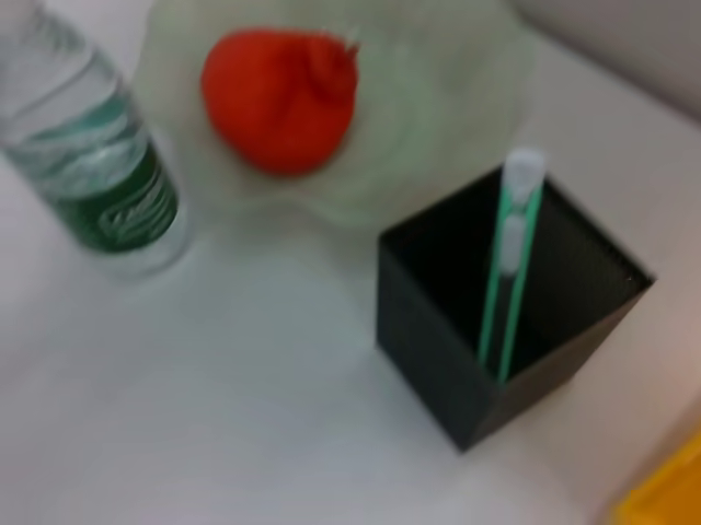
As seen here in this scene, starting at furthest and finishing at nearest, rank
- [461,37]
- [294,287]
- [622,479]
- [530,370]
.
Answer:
[461,37]
[294,287]
[622,479]
[530,370]

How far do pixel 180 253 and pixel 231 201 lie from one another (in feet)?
0.14

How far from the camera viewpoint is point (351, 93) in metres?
0.37

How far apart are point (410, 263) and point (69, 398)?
189 millimetres

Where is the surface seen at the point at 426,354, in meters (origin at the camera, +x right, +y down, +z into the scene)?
(0.028, 0.038, 0.274)

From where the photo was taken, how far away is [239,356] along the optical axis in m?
0.34

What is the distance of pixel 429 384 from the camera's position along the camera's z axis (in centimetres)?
29.7

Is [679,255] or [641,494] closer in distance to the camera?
[641,494]

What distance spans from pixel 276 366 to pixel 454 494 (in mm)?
107

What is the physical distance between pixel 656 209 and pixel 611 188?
2.7cm

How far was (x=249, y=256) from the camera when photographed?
373mm

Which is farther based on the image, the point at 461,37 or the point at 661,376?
the point at 461,37

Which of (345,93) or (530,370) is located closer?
(530,370)

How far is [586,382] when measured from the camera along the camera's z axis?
1.095ft

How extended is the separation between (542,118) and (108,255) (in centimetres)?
26.8

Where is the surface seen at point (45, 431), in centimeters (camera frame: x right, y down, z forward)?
(-15.3, 8.2, 32.7)

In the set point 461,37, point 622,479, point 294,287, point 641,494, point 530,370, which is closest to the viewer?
point 530,370

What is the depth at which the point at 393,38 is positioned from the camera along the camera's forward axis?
437 mm

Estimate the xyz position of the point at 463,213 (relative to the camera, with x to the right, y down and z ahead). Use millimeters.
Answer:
(43, -21, 270)

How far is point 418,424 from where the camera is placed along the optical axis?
0.33 metres

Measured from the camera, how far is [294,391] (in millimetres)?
334

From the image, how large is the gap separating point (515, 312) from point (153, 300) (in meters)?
0.19

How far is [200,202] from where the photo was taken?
391 millimetres
